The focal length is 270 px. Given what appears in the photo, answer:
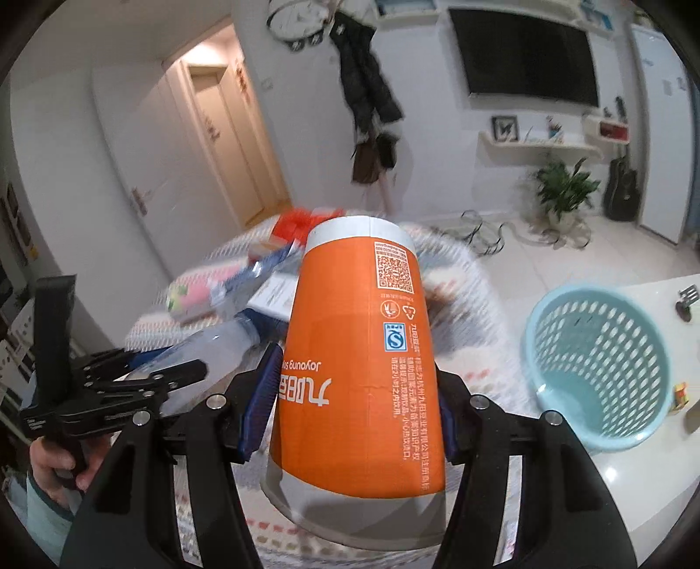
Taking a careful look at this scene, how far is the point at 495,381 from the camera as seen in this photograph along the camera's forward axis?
189 millimetres

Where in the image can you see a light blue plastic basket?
(600, 368)

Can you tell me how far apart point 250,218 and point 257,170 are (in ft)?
2.131

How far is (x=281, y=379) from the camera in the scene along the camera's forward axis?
0.298ft

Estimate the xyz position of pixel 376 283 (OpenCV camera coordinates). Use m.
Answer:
(0.009, 0.000, 0.092)

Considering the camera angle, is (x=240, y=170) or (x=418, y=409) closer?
(x=418, y=409)

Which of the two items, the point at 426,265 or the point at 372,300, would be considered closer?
the point at 372,300

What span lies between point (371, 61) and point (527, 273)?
1.324 m

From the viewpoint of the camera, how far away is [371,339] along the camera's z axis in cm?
8.1

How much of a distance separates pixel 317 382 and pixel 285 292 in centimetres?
20.6

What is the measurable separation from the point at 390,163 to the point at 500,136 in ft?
2.545

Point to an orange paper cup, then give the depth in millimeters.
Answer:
[359, 363], 77 millimeters

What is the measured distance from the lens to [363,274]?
0.094 meters

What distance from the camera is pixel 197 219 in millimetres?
1837

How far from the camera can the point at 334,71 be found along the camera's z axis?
4.165 feet

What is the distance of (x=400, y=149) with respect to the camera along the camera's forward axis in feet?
5.048

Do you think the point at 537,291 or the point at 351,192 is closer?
the point at 537,291

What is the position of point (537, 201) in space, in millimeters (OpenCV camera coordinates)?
(1355, -599, 1532)

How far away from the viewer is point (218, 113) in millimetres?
2373
